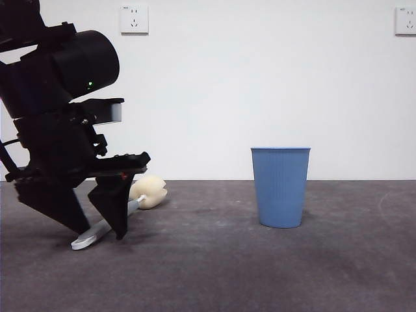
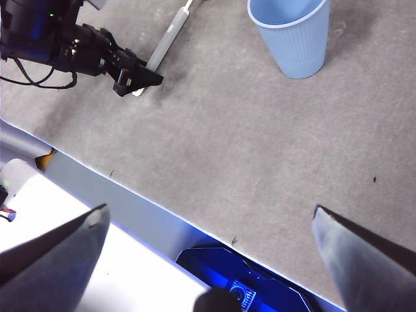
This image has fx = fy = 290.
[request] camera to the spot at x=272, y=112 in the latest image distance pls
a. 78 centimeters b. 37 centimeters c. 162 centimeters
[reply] b
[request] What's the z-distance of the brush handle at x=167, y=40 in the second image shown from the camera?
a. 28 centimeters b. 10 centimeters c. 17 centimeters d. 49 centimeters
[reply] d
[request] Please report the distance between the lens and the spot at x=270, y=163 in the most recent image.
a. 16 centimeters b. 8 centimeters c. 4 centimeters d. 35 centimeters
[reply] d
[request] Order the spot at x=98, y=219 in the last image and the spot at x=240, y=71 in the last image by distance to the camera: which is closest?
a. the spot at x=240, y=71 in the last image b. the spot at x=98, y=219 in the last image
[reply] b
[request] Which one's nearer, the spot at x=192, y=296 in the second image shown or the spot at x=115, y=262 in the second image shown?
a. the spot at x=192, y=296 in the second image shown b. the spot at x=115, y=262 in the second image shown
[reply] a
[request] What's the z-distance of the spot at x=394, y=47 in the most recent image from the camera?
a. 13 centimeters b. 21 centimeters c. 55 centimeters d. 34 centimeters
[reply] d
